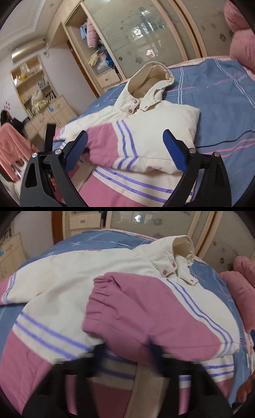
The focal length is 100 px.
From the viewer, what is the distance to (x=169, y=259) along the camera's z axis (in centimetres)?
26.0

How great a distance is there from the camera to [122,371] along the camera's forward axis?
113 mm

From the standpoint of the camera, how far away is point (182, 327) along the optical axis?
146 millimetres

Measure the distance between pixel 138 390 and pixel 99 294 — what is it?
0.529 feet

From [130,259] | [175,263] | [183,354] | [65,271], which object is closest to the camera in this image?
[183,354]

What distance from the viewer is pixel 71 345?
0.356 ft

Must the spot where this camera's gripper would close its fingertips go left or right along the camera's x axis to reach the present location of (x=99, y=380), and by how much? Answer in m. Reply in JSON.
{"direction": "left", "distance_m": 0.035}

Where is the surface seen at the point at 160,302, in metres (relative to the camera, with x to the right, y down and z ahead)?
(0.056, -0.017, 0.165)

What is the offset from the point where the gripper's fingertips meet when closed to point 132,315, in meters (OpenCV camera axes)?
(0.007, -0.031, 0.013)

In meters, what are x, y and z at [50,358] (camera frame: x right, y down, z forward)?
(-0.102, 0.060, 0.088)

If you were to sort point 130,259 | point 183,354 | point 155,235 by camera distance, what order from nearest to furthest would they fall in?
point 183,354 → point 130,259 → point 155,235

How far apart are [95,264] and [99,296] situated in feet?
0.34

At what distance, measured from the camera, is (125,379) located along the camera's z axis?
0.353 ft

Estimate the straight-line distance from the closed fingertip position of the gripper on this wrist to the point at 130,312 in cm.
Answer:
3.9

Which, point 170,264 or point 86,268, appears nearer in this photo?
point 86,268

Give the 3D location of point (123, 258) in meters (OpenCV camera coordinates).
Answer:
(-0.010, -0.144, 0.233)

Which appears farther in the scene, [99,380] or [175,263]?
[175,263]

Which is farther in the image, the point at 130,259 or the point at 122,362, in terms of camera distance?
the point at 130,259

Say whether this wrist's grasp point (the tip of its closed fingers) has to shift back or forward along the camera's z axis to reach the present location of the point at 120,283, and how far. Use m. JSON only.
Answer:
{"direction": "forward", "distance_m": 0.042}

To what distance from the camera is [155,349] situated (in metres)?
0.10

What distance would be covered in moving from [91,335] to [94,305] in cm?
4.8

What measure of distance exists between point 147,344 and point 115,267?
182 mm

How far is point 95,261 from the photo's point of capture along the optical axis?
20.9 cm

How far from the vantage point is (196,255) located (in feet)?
2.38

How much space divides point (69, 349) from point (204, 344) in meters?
0.22

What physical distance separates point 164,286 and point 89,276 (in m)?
0.16

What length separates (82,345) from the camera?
11.5 centimetres
